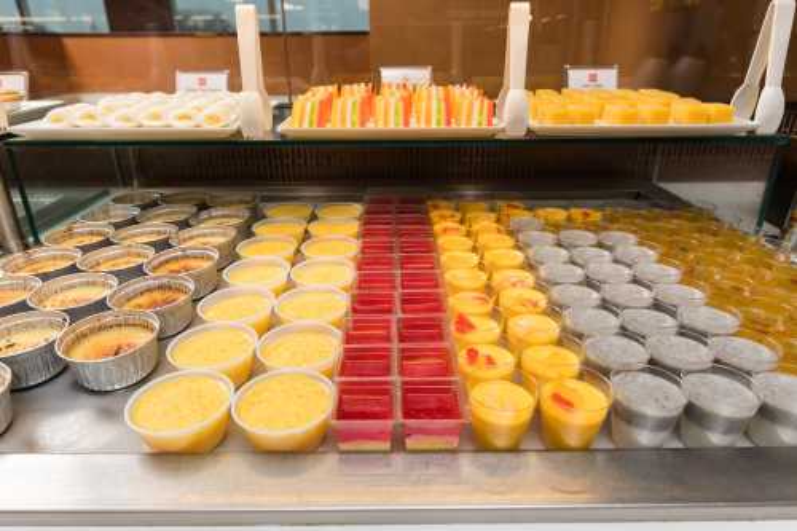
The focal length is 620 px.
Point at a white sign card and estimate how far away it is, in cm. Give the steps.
Position in the image: (201, 80)
Endpoints: (174, 82), (228, 80)
Span in the image = sqrt((228 - 174)^2 + (82 - 80)^2) = 54 px
Physical span: about 8.4 cm
Depth = focal length * physical span / span in the image = 620 * 8.4 / 54 = 96.4 cm
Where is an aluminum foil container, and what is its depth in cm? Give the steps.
Position in the image: (118, 364)
Endpoints: (62, 359), (157, 343)
Span in the image = sqrt((157 - 62)^2 + (359 - 343)^2) = 96 px
Physical span: about 9.0 cm
Depth = focal length * physical span / span in the image = 620 * 9.0 / 96 = 58.1 cm
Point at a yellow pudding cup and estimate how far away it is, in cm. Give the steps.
Position in the image: (182, 412)
Endpoints: (125, 421), (230, 401)
Span in the image = sqrt((230 - 125)^2 + (421 - 401)^2) = 107 px
Physical span: about 9.4 cm
Depth = focal length * physical span / span in the image = 620 * 9.4 / 107 = 54.5 cm
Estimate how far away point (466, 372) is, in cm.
57.6
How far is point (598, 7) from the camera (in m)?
1.098
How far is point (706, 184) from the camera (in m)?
0.999
